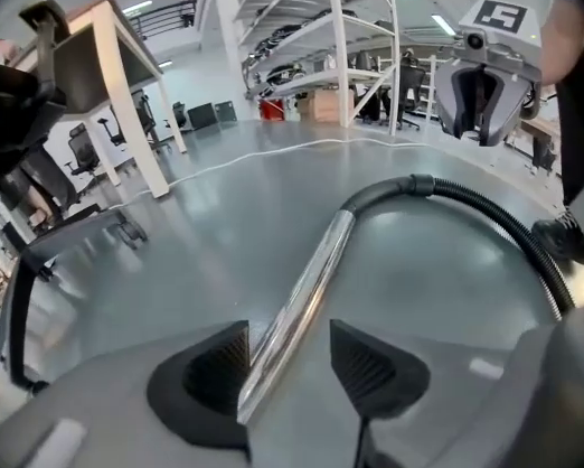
Answer this for the image: the wand at [311, 275] closer to the camera than the spot at pixel [338, 237]? (yes/no)
Answer "null" if you can't see it.
Answer:
yes
